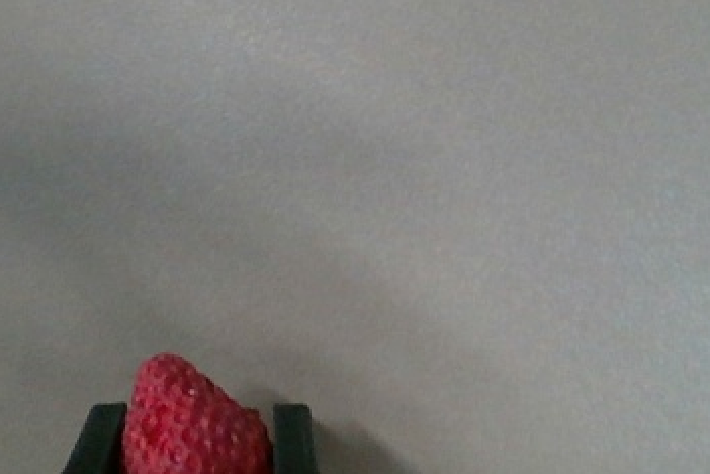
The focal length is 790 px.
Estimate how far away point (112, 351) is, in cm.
18.2
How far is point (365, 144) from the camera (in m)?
0.174
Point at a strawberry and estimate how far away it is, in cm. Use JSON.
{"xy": [195, 468], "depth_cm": 13.2}
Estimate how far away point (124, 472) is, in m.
0.137
